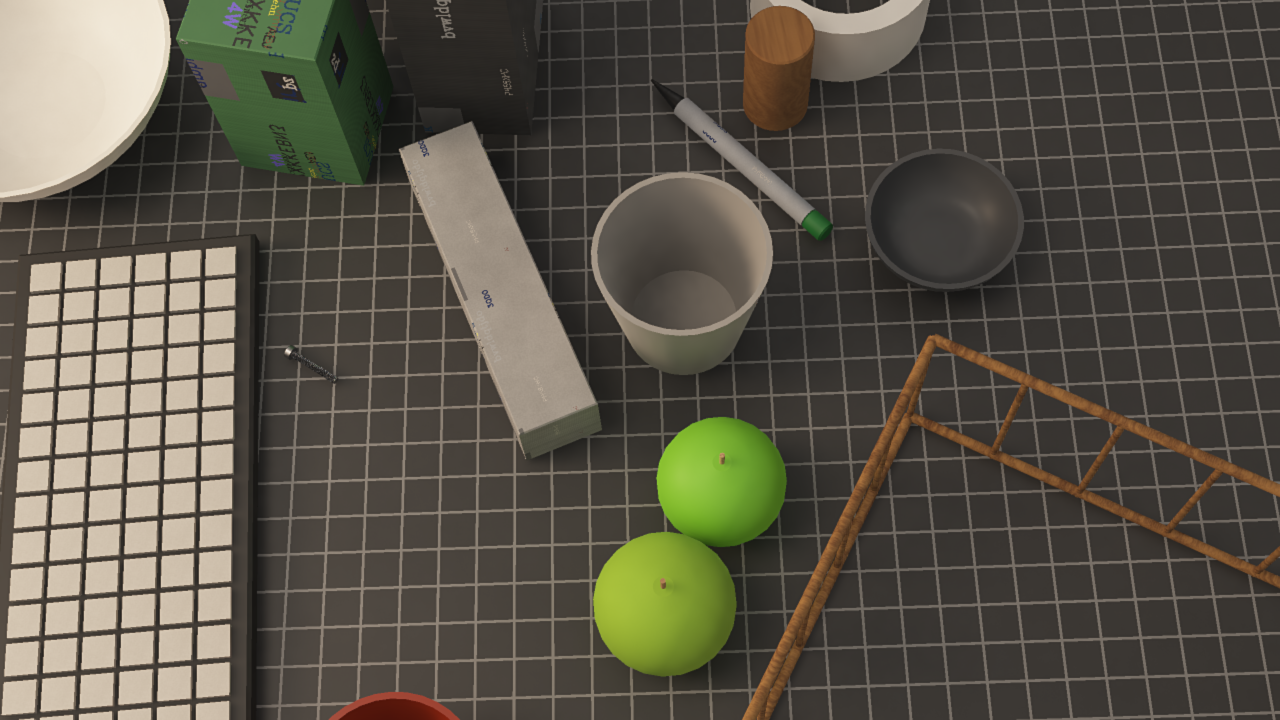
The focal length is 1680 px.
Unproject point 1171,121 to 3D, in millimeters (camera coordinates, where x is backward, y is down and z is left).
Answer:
(-937, -133, -297)

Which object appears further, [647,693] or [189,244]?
[189,244]

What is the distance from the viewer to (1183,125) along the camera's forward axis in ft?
3.070

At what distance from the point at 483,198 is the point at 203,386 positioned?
6.95 inches

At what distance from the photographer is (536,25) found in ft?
3.130

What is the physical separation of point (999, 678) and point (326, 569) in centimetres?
34.1

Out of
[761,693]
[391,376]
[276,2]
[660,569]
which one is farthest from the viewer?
[391,376]

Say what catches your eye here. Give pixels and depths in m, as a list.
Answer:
- bolt [308, 363]: 0.893 m
- bowl [944, 219]: 0.914 m

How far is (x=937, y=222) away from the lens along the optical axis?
914 millimetres

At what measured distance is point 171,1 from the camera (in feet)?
3.257

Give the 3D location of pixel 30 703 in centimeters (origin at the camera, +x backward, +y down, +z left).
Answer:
(-81.6, 16.7, 29.7)

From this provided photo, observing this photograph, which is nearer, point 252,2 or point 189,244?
point 252,2

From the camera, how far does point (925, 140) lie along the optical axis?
938 mm

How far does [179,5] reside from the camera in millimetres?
991

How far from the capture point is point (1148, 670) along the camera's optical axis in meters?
0.820

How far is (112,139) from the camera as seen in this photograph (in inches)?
37.28

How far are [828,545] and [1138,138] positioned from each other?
342mm

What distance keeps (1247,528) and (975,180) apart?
229 mm
